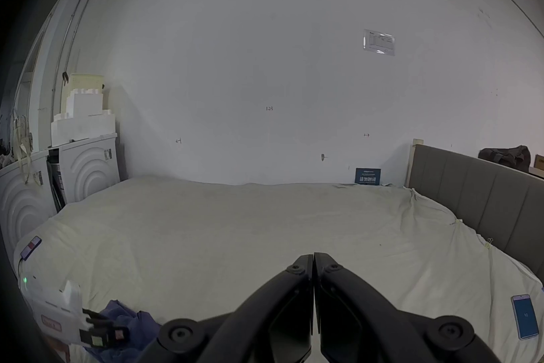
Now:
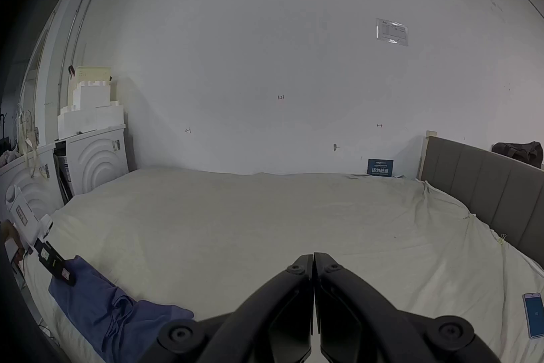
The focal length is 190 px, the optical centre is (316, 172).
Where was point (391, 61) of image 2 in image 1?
[377, 71]
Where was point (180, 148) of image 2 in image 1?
[171, 157]
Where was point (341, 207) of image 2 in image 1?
[328, 216]
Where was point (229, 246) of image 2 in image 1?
[219, 255]
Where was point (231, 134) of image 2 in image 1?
[221, 145]
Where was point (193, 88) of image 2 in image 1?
[184, 98]
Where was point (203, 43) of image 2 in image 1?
[194, 54]
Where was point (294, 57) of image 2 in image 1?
[283, 68]
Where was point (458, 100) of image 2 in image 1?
[445, 108]
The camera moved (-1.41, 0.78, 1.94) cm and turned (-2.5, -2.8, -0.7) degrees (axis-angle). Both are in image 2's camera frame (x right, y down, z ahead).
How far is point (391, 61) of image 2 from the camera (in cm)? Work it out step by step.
Same point in image 1: (377, 71)
Lens distortion: too large to triangulate
Estimated depth ≈ 100.8 cm
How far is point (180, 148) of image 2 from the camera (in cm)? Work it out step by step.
Same point in image 1: (171, 157)
Lens distortion: too large to triangulate
Estimated depth ≈ 110.8 cm
